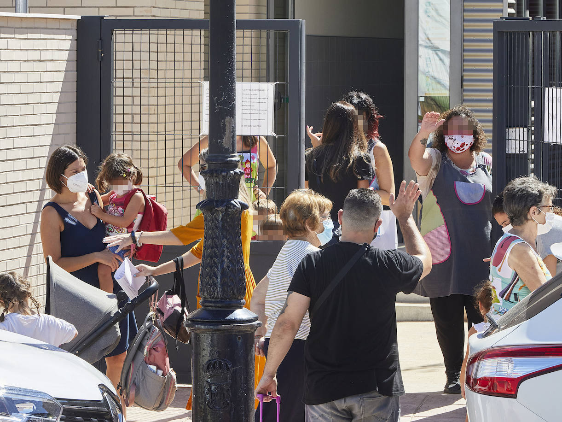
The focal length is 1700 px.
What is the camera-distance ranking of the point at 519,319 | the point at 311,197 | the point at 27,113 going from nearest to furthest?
the point at 519,319 < the point at 311,197 < the point at 27,113

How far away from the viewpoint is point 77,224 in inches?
446

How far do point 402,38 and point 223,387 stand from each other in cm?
1975

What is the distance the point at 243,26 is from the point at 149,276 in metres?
2.72

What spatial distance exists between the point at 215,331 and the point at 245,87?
4854 millimetres

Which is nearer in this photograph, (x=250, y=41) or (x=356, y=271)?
(x=356, y=271)

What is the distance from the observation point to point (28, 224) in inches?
515

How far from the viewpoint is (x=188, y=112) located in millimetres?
13858

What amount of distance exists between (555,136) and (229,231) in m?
4.66

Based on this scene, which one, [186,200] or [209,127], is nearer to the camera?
[209,127]

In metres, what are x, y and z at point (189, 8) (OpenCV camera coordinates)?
(-1.02, -2.25, 18.99)

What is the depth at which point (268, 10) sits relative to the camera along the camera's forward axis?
67.7 ft

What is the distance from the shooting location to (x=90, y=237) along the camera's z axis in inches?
450

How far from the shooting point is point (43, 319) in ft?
30.7

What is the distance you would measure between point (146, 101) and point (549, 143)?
3803 mm

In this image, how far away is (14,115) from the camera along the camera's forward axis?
12.7 metres

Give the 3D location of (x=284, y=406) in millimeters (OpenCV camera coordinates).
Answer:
(20, 1040, 9094)

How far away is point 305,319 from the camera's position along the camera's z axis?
8945 mm

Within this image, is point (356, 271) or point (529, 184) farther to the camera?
point (529, 184)

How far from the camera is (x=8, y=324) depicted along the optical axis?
9.41 metres

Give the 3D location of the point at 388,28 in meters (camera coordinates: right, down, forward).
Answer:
(1.70, -2.89, 27.02)

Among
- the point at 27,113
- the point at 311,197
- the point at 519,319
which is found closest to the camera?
the point at 519,319

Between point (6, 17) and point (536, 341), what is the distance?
685cm
